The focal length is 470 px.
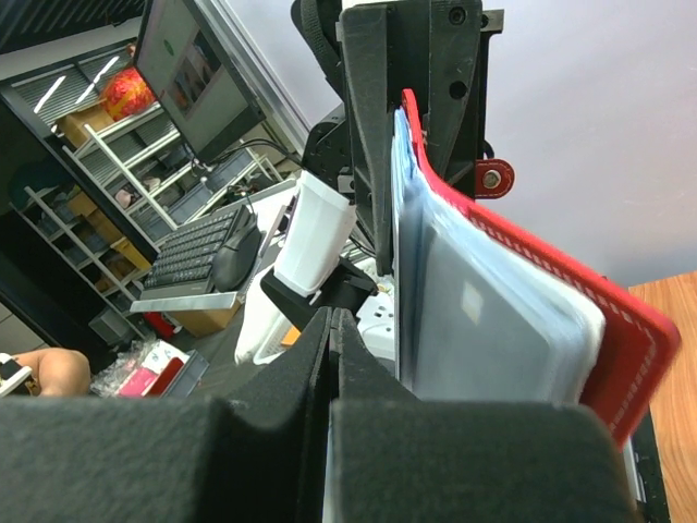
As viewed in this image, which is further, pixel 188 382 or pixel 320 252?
pixel 188 382

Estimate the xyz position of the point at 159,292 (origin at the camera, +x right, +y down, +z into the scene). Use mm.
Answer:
(-314, 51, 782)

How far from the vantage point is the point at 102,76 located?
4330mm

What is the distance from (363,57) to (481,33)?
0.179 feet

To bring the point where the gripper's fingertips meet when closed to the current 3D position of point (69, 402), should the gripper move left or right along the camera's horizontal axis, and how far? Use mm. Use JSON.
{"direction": "left", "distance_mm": 16}

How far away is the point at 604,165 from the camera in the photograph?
2.027 ft

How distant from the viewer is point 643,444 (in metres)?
0.490

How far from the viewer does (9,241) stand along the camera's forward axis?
3.970 m

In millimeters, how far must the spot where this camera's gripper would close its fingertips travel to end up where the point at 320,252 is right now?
313

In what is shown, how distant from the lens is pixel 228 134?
665 mm

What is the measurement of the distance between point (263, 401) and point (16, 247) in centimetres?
483.6

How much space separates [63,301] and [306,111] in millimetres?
4264

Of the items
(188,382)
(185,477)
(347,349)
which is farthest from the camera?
(188,382)

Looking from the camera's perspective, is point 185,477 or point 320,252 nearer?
point 185,477

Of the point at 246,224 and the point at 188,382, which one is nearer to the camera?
the point at 246,224

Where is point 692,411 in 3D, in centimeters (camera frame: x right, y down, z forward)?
(36.2, 15.7, 48.4)

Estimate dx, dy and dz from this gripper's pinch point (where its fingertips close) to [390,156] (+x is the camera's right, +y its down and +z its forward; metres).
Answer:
(0.022, -0.064, 0.052)

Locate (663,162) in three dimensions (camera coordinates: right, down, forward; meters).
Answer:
(0.406, -0.127, 0.592)

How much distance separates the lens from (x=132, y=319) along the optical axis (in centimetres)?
450.7

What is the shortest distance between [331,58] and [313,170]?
0.311ft

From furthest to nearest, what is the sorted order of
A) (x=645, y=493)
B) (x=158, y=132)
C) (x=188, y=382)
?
(x=158, y=132), (x=188, y=382), (x=645, y=493)

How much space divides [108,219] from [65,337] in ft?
3.594

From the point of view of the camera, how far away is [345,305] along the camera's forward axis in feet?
1.762

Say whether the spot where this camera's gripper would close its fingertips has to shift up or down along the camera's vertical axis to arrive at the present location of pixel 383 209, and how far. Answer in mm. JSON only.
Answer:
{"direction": "up", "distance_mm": 40}

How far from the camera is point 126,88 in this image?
405.9 centimetres

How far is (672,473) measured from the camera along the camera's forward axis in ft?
1.475

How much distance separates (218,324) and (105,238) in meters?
1.350
